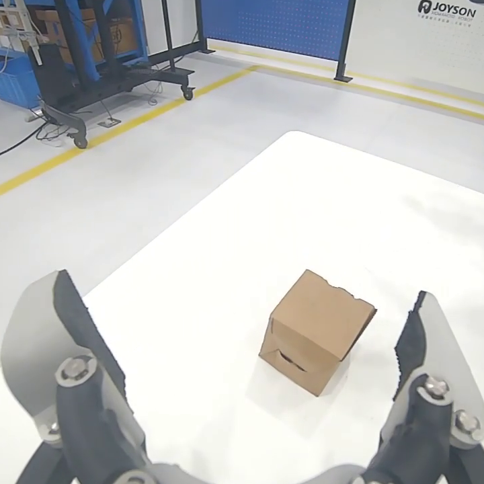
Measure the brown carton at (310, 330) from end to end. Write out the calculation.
Real size ≈ 10.8 cm
Endpoints: (282, 373), (340, 288)
Size in the image = √((340 − 282)² + (373 − 288)²) = 103 px
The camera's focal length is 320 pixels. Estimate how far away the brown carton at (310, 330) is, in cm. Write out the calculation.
Depth = focal length × real size / size in the image = 320 × 10.8 / 103 = 33.6 cm
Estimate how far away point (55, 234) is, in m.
1.392
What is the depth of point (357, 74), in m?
2.810
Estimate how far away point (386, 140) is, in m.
2.109
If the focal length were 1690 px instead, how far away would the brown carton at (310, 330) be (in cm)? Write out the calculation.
Depth = focal length × real size / size in the image = 1690 × 10.8 / 103 = 177.2 cm
